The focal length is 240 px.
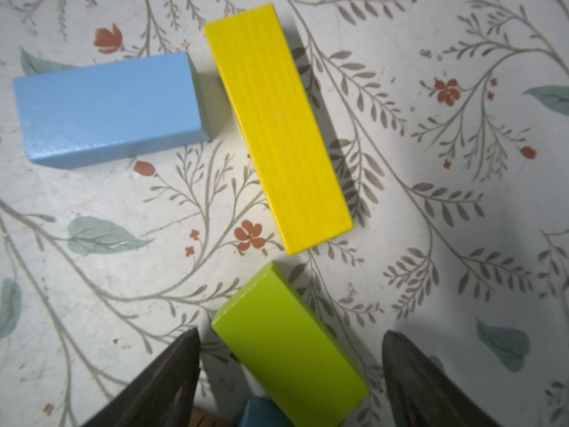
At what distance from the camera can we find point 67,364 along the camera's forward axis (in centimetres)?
10.1

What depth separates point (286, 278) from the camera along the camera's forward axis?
0.11 metres

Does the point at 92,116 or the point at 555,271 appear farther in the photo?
the point at 555,271

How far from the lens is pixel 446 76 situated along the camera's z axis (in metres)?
0.11

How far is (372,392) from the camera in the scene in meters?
0.11

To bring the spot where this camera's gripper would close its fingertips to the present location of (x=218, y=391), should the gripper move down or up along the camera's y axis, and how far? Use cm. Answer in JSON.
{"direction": "down", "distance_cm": 2.2}

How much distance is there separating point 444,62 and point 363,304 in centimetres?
11.5

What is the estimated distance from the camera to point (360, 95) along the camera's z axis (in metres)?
0.11

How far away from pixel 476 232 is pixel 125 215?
6.30 inches

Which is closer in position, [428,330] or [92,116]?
[92,116]

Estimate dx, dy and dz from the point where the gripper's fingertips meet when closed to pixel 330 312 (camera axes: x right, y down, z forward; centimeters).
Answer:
(1.6, -0.7, 1.2)

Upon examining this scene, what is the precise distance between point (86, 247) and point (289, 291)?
0.278 feet

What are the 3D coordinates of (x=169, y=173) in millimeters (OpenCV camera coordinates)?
(-49, -16, 104)

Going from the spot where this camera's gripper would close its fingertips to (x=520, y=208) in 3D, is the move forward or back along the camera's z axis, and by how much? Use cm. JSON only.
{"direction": "forward", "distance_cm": 1.8}

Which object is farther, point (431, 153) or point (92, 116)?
point (431, 153)

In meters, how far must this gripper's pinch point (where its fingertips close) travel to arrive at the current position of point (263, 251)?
0.04

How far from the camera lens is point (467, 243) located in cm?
11.2

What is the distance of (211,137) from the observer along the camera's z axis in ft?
0.34

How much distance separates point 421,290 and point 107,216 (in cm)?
14.2

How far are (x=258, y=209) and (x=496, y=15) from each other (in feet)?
0.49

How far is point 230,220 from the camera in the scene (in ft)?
0.34

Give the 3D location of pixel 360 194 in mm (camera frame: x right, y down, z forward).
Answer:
(35, -8, 109)

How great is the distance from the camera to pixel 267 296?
0.09m

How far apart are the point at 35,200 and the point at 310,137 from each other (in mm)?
113

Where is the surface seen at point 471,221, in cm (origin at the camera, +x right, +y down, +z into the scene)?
(9.1, 0.4, 11.2)
